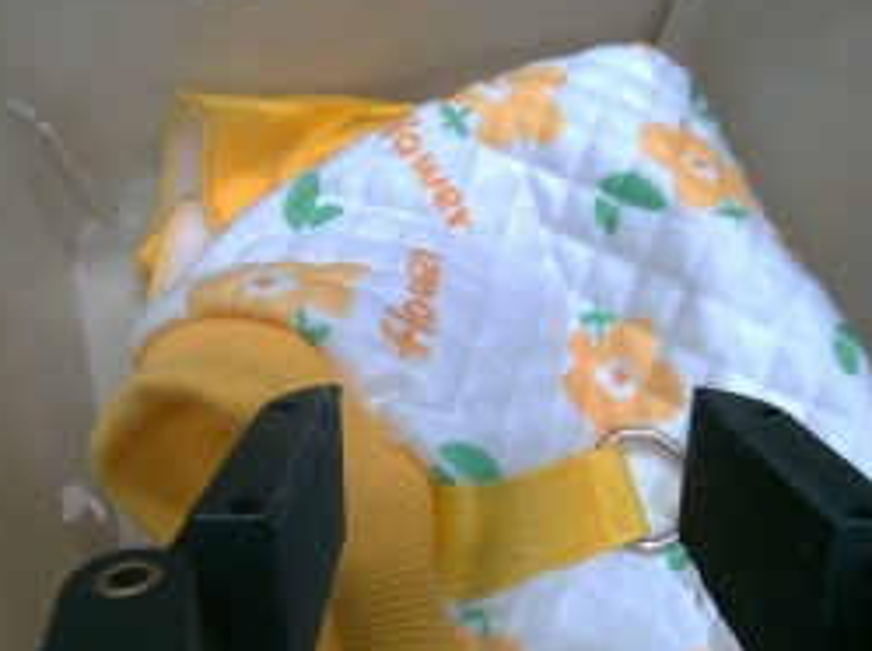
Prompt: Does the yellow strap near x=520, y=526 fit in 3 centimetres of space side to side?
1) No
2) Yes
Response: 2)

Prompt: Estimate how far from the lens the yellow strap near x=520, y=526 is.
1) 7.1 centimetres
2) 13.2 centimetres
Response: 2)

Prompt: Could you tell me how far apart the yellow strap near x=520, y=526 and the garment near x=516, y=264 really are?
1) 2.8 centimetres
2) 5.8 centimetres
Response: 2)

